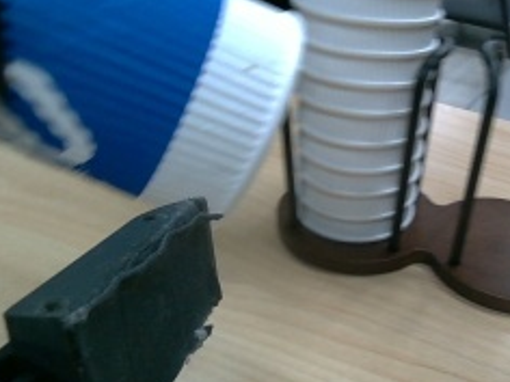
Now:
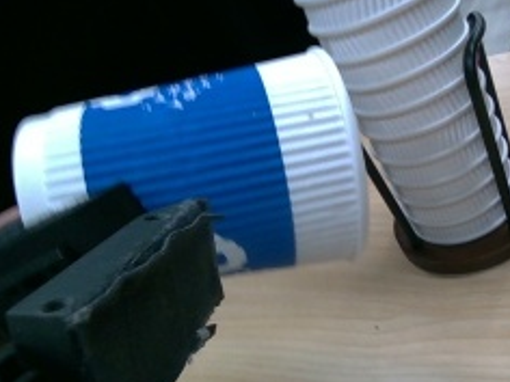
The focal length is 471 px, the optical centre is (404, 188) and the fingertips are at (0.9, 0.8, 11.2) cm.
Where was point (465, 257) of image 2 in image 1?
[335, 255]
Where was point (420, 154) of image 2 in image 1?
[339, 135]
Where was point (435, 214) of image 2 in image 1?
[325, 201]
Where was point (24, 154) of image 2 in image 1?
out of view
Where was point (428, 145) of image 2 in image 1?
[351, 130]
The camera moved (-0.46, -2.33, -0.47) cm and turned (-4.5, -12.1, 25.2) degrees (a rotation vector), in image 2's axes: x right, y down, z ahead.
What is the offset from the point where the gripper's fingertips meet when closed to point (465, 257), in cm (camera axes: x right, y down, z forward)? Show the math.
Same point in image 1: (335, 255)
Lens distortion: small
Corrected for the turn = (335, 255) rotated by (4.5, 12.1, -25.2) degrees = (459, 220)
Shift in y = 220 - 257 = -37 px
Pixels from centre = 220 - 188 = 32 px
Depth = (focal length * move down - pixels from centre * move ahead) / shift = (471 * (-2.33) - 32 * (-0.47)) / (-37) = (-1097.43 - (-15.04)) / (-37) = -1082.39 / (-37) = 29.3 cm
Right of the camera = (x - centre x) * depth / focal length = (465 - 404) * 29.3 / 471 = 3.8 cm
Down from the camera = (y - centre y) * depth / focal length = (257 - 188) * 29.3 / 471 = 4.3 cm
From the fingertips = (right, down, depth) - fingertips = (3.8, 4.3, 29.3) - (0.9, 0.8, 11.2) = (2.9, 3.5, 18.1) cm
Between the fingers? no
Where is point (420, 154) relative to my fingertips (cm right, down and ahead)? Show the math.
Same point in image 1: (339, 135)
Lens distortion: small
Corrected for the turn = (339, 135) rotated by (4.5, 12.1, -25.2) degrees = (411, 110)
Shift in y = 110 - 154 = -44 px
Pixels from centre = 110 - 188 = -78 px
Depth = (focal length * move down - pixels from centre * move ahead) / shift = (471 * (-2.33) - (-78) * (-0.47)) / (-44) = (-1097.43 - 36.66) / (-44) = -1134.09 / (-44) = 25.8 cm
Right of the camera = (x - centre x) * depth / focal length = (420 - 404) * 25.8 / 471 = 0.9 cm
Down from the camera = (y - centre y) * depth / focal length = (154 - 188) * 25.8 / 471 = -1.9 cm
From the fingertips = (right, down, depth) - fingertips = (0.9, -1.9, 25.8) - (0.9, 0.8, 11.2) = (0.0, -2.7, 14.6) cm
Between the fingers? no
